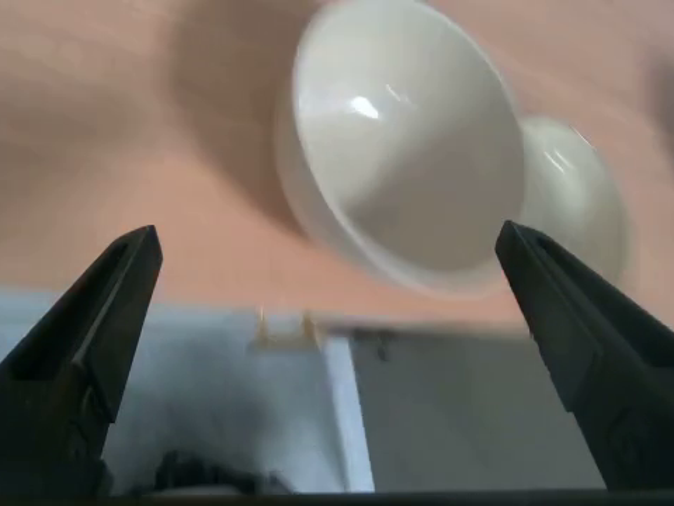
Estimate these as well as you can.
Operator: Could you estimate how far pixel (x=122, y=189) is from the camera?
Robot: 18.9 cm.
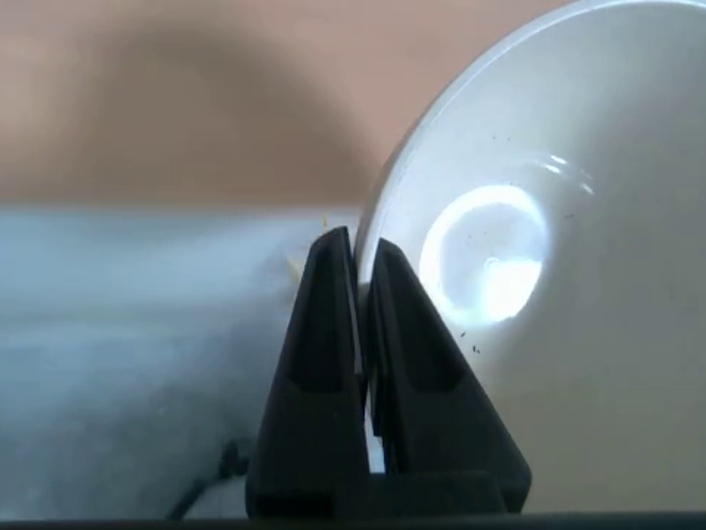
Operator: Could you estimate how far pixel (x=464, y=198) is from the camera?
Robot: 16.2 cm.
